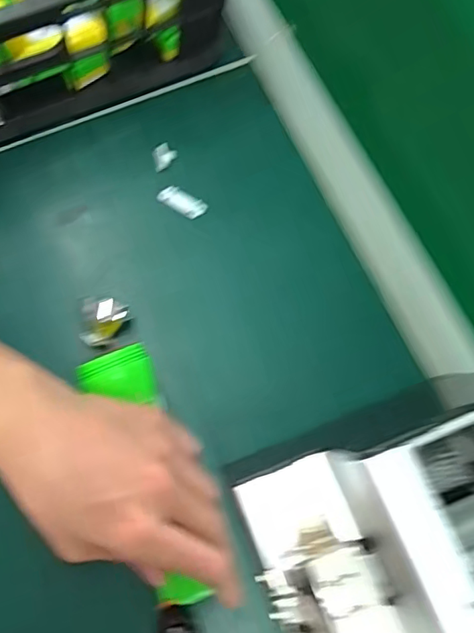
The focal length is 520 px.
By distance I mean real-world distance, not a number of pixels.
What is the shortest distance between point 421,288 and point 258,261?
306 mm

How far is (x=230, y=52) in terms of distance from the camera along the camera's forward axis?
0.453m

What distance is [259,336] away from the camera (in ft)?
1.389

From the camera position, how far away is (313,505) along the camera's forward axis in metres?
0.330

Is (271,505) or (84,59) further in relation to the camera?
(84,59)

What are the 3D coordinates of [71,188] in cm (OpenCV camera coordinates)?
(-14.2, -11.1, 42.2)

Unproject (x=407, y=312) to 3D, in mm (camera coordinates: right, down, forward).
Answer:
(187, -11, 635)

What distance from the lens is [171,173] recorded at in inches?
17.12

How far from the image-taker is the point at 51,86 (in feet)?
1.360

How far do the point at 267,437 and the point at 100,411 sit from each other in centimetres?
14.3

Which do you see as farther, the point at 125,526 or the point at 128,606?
the point at 128,606

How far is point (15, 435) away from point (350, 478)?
0.193m

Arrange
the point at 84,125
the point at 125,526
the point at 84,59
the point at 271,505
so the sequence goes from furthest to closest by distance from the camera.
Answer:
the point at 84,125
the point at 84,59
the point at 271,505
the point at 125,526

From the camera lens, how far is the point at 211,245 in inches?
16.89

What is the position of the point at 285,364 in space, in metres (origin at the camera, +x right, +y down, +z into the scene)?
(0.034, 0.033, 0.423)

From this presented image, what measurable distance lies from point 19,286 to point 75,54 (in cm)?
18.9

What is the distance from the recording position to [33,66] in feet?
1.147

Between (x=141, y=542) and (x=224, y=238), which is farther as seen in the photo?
(x=224, y=238)

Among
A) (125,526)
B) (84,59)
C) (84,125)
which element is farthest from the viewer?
(84,125)

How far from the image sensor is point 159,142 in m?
0.432

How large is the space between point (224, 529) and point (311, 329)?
16.1cm

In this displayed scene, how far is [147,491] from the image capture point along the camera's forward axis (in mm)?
297
